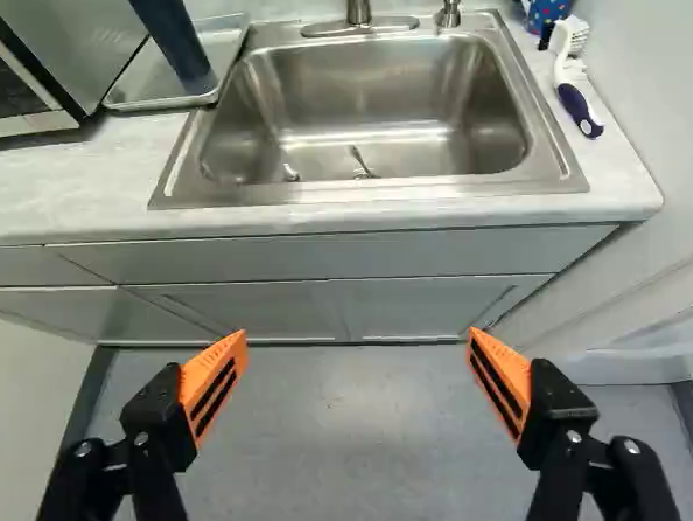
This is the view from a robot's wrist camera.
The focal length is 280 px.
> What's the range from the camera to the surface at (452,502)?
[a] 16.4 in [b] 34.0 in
[b] 34.0 in
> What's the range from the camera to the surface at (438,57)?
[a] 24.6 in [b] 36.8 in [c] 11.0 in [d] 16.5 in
[a] 24.6 in
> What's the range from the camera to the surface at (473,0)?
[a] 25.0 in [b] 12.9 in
[a] 25.0 in
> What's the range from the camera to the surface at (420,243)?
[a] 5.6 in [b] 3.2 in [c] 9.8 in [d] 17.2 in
[d] 17.2 in
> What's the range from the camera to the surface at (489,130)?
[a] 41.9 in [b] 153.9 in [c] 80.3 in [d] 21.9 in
[d] 21.9 in
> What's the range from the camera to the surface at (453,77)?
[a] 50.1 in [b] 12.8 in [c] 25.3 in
[c] 25.3 in
